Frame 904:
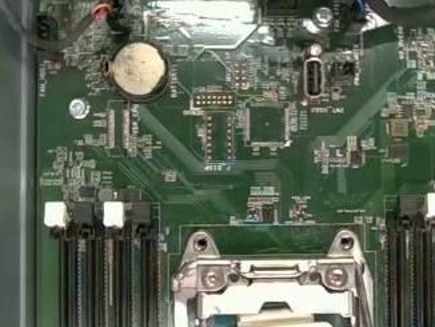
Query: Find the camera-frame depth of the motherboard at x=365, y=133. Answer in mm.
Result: 205
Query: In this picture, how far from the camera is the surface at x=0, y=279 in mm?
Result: 184
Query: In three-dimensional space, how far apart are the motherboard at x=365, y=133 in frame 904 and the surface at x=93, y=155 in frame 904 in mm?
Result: 106
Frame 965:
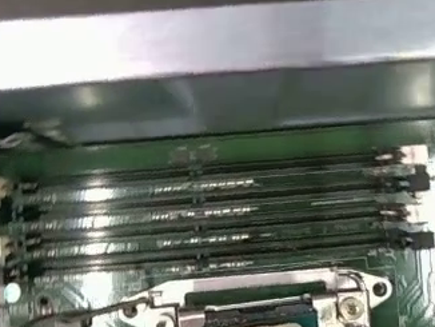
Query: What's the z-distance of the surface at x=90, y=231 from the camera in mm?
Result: 201
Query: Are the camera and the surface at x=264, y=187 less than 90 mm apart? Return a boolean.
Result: False
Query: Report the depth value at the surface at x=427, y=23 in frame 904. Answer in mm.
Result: 206
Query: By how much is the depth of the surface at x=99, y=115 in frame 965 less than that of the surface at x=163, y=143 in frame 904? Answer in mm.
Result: 34
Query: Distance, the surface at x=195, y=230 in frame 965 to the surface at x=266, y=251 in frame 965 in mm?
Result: 28
